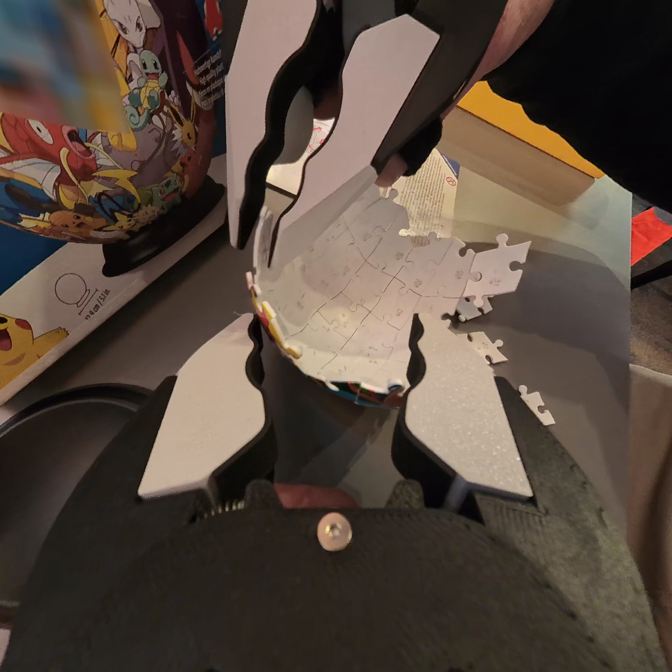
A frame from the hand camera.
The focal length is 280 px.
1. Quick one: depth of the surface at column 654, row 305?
~156.4 cm
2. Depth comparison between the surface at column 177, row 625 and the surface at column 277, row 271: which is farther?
The surface at column 277, row 271
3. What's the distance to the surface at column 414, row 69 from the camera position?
~9.3 cm
